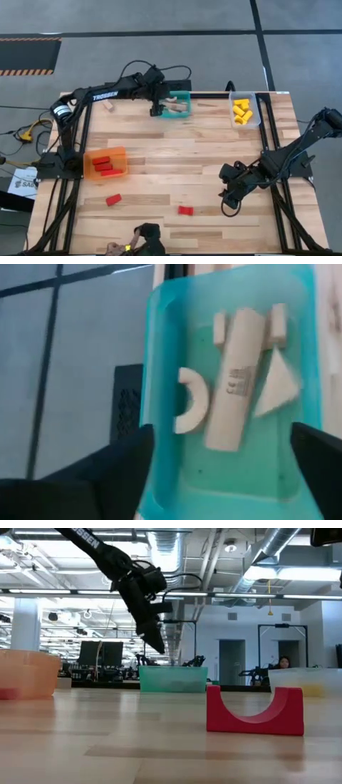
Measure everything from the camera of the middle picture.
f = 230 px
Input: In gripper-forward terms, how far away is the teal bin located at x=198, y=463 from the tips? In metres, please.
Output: Approximately 0.086 m
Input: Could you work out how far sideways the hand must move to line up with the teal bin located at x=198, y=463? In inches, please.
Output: 0.5 in left
